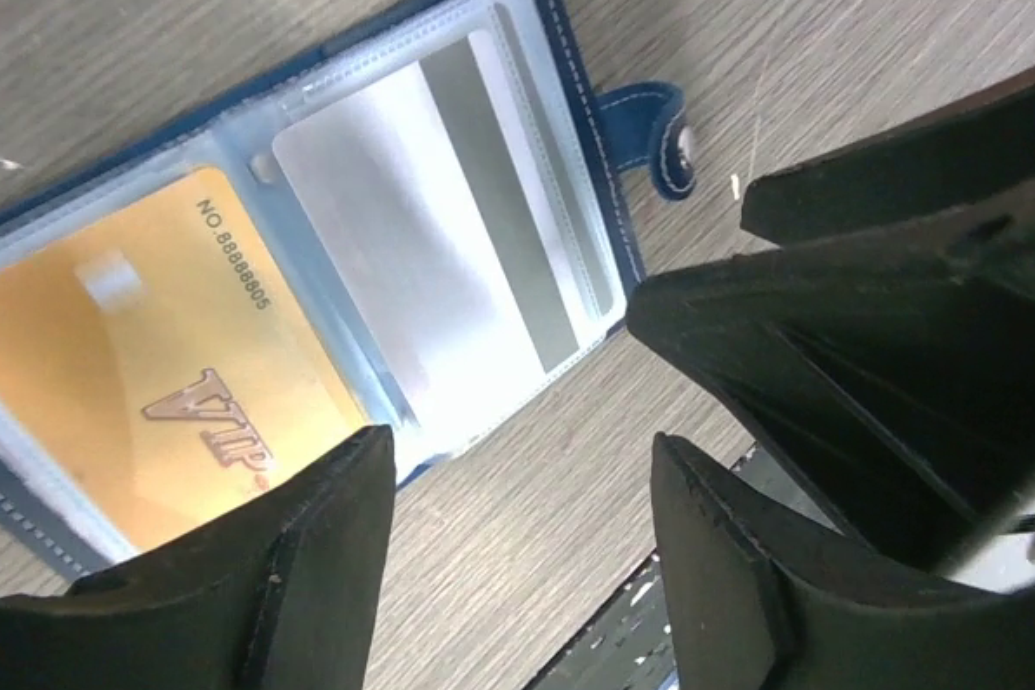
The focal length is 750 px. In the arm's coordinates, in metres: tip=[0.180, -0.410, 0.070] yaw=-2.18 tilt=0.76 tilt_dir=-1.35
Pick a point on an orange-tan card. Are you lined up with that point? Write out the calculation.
Orange-tan card: pixel (127, 369)
Where the gripper would land if it went straight down: (424, 380)
Offset right in the picture ≈ -0.063 m
Offset up in the picture ≈ 0.016 m
Picture right, in the arm's axes = (cos(yaw), sin(yaw)) = (cos(-2.18), sin(-2.18)) = (-0.572, -0.820)
Picture up, in the arm's axes = (-sin(yaw), cos(yaw)) = (0.820, -0.572)
Move = offset right × picture right + offset up × picture up = -0.063 × (-0.572, -0.820) + 0.016 × (0.820, -0.572) = (0.049, 0.043) m
New position = tip + move = (0.180, -0.410) + (0.049, 0.043) = (0.229, -0.367) m
Length of the move = √(0.049² + 0.043²) = 0.065 m
Lined up (within 0.02 m)? 0.065 ≥ 0.02, so no
